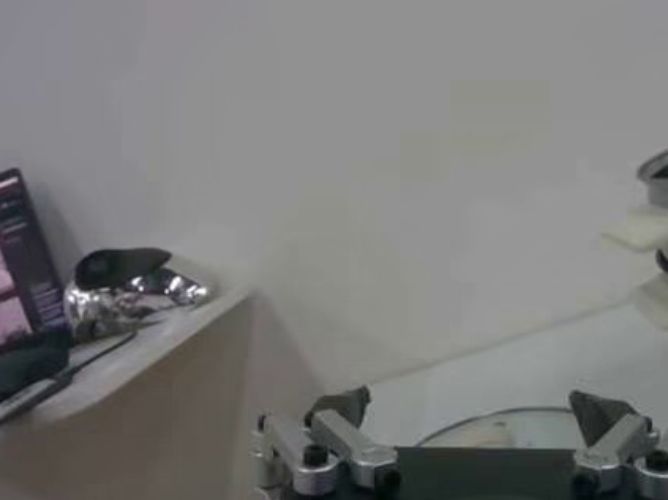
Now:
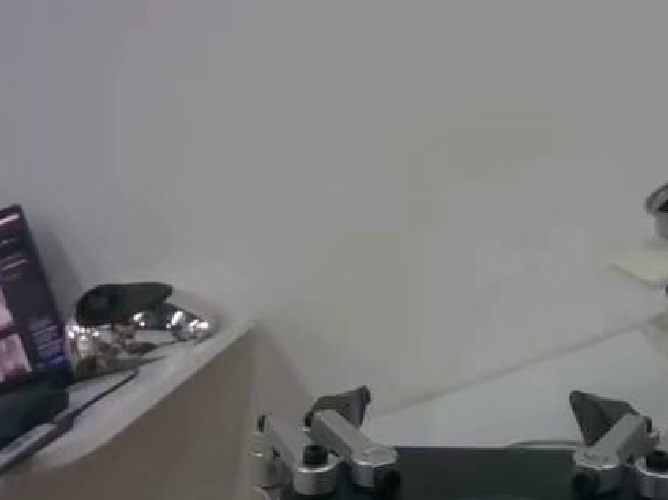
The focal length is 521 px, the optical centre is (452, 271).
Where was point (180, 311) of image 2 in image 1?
[179, 276]
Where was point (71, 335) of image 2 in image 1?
[71, 298]
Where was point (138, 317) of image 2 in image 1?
[136, 282]
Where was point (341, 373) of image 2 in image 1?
[337, 341]
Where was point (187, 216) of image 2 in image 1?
[185, 183]
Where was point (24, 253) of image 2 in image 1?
[24, 216]
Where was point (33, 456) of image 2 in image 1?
[33, 409]
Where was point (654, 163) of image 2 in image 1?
[653, 137]
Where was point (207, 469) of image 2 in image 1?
[205, 433]
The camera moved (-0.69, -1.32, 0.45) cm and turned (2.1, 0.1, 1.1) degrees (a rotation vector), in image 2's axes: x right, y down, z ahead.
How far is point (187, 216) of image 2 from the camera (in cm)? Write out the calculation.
Same point in image 1: (185, 183)
Lens distortion: small
Corrected for the turn = (185, 183) rotated by (-2.1, -0.1, -1.1) degrees = (184, 208)
Parallax in y = 208 - 216 = -8 px, too small to triangulate
Estimated depth ≈ 71.6 cm
